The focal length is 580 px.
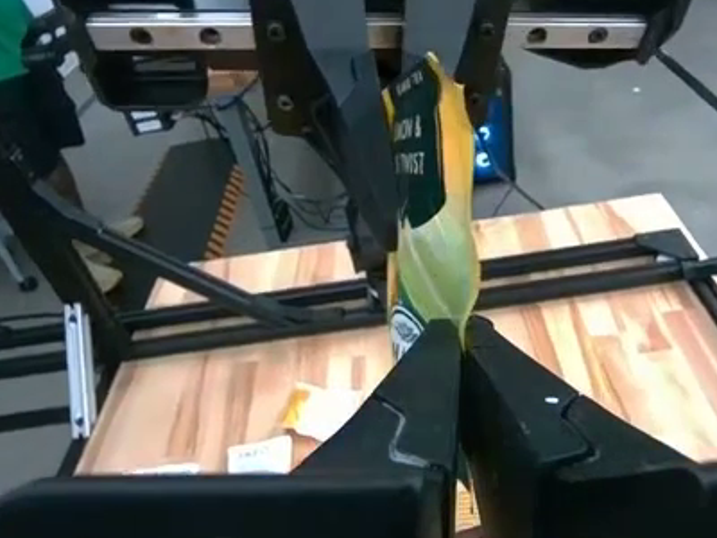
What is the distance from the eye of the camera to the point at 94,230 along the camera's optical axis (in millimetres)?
653

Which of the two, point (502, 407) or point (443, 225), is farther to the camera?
point (443, 225)

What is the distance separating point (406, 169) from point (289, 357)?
62.0 cm

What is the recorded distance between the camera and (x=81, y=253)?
716 millimetres

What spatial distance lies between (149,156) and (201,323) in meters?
2.552

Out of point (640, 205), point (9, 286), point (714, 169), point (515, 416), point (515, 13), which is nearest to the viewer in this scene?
point (515, 416)

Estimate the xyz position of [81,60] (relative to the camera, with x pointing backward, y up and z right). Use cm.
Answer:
(-18.1, 6.3, -8.3)

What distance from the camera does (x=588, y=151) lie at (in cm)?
247.1

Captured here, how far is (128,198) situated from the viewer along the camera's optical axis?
2791 mm

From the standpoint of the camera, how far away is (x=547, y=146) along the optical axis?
257.8cm

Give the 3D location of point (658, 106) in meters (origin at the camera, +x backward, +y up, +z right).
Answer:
(-2.660, 0.783, 1.449)

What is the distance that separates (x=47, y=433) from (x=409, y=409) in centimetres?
209.1

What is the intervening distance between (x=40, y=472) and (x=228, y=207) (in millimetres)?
1229

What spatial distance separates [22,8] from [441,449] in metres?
1.802

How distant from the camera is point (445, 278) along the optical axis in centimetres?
10.9

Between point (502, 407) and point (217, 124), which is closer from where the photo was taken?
point (502, 407)

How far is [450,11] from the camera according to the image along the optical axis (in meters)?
0.152

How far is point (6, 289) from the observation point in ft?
8.081

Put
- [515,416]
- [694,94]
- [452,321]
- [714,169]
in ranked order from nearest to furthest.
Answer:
[515,416], [452,321], [714,169], [694,94]

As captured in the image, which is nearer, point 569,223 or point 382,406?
point 382,406

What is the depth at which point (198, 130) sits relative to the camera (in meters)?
3.249

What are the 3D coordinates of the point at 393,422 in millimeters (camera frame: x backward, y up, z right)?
(-68, -18, 4)

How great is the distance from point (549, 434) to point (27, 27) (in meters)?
1.779
